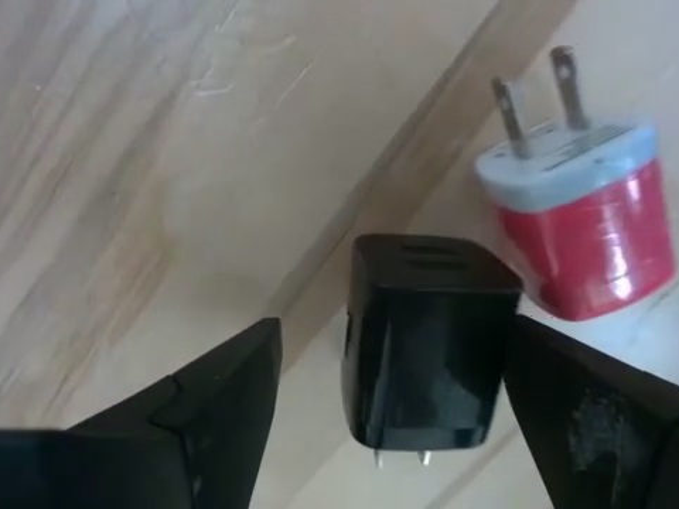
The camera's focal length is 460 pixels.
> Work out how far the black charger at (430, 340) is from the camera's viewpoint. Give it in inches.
Approximately 3.6in
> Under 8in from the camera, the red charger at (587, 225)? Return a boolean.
True
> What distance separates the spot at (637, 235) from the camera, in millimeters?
Approximately 89mm
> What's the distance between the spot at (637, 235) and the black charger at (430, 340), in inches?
Approximately 1.8in
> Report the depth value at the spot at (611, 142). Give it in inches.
Approximately 3.3in
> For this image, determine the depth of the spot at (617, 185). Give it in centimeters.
Approximately 8.5cm
